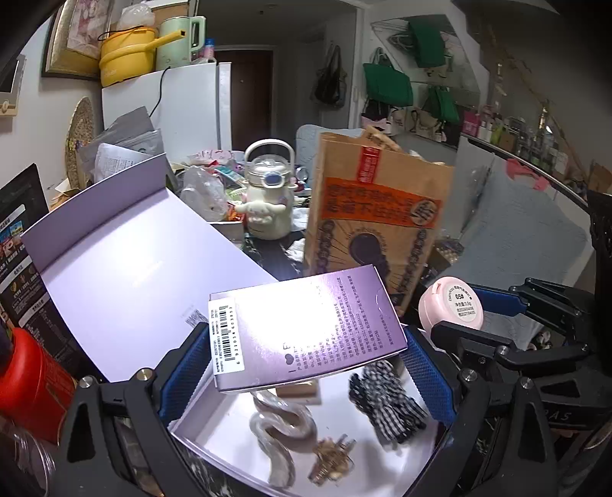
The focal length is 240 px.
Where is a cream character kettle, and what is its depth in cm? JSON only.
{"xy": [267, 199], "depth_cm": 40.1}
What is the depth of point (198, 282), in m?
0.237
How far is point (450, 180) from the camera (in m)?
0.210
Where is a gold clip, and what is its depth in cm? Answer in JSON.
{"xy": [332, 459], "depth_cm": 14.9}
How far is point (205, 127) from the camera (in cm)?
71.8
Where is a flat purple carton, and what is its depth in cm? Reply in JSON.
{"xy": [306, 325], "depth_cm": 10.2}
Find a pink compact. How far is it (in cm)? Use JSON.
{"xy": [451, 307], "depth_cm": 12.3}
